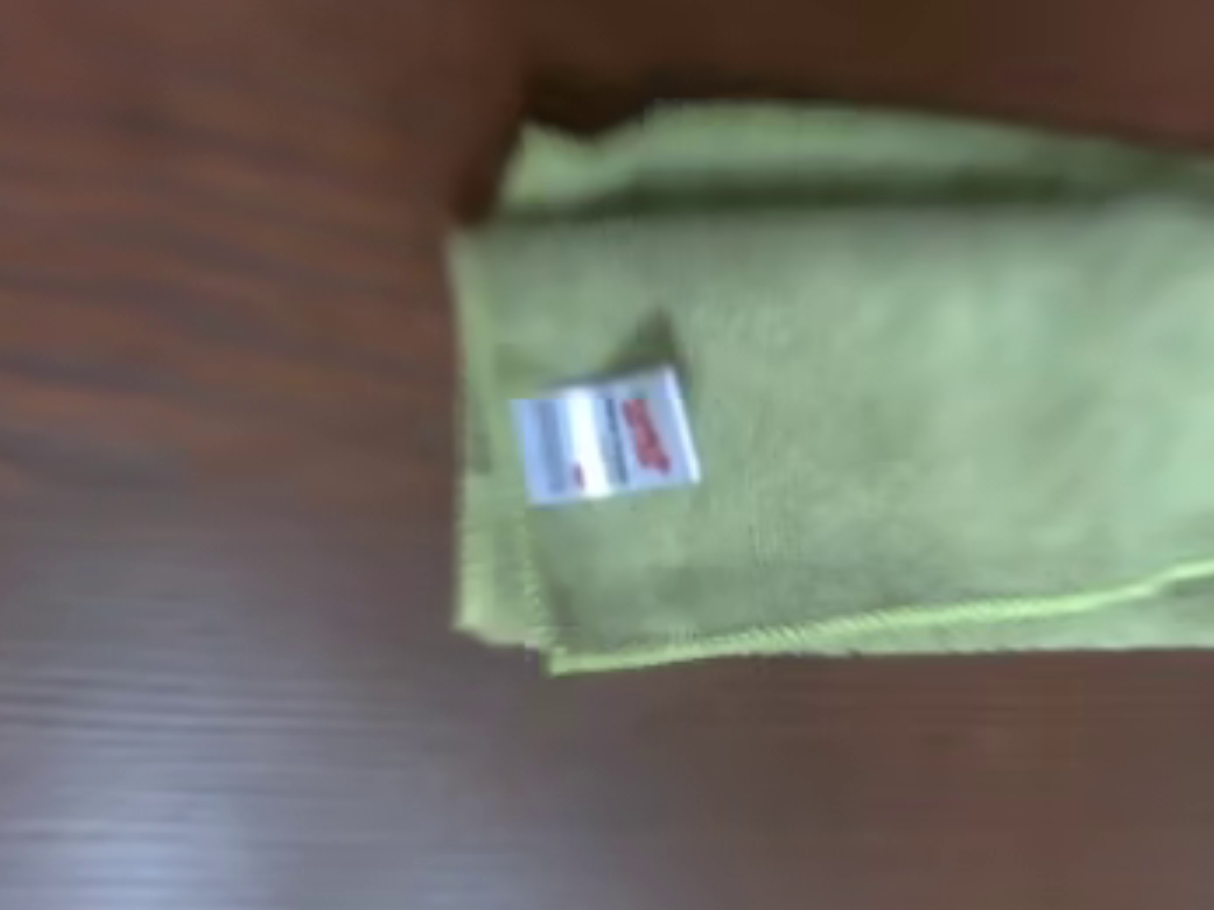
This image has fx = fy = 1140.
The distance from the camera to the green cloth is 10.1 in.
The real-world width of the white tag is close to 0.9 in.
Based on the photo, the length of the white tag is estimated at 1.3 in.
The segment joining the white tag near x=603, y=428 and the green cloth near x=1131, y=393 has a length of 4.9 in.
